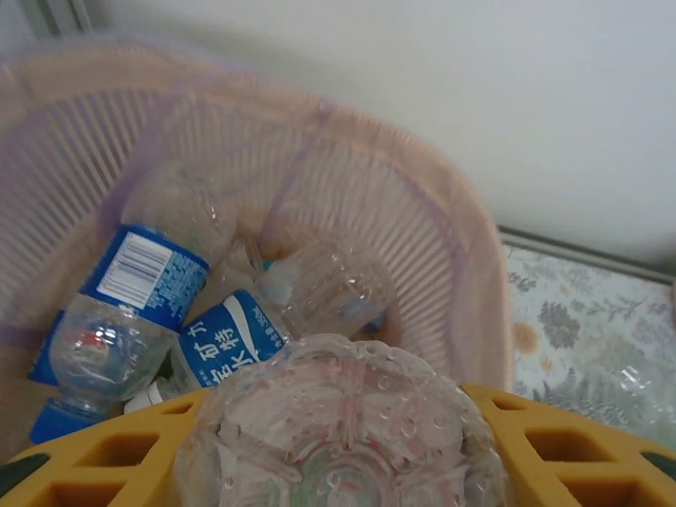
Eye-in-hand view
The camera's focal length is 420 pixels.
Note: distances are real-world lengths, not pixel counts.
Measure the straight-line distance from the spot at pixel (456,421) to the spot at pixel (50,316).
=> 10.3 inches
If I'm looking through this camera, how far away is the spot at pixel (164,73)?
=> 7.9 inches
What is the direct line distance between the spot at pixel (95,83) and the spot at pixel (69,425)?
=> 6.4 inches
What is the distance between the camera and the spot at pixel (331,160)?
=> 9.0 inches
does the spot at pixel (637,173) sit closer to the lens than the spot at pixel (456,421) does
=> nope
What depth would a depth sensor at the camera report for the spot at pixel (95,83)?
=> 7.8 inches
